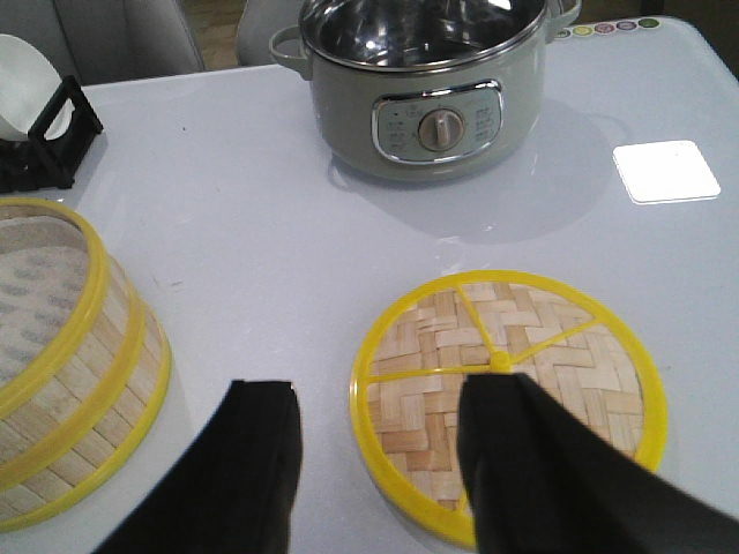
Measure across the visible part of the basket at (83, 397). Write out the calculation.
Real size: about 19.5 cm
Opposite edges: (85, 222), (85, 494)
Size in the image = 494 - 222 = 272 px
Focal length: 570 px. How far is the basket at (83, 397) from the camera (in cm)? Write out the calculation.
Distance from the camera = focal length * real size / size in the image = 570 * 19.5 / 272 = 40.9 cm
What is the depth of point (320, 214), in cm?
58.2
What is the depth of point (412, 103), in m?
0.492
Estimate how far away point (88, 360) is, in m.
0.374
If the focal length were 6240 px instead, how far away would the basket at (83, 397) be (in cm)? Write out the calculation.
Distance from the camera = focal length * real size / size in the image = 6240 * 19.5 / 272 = 447.4 cm
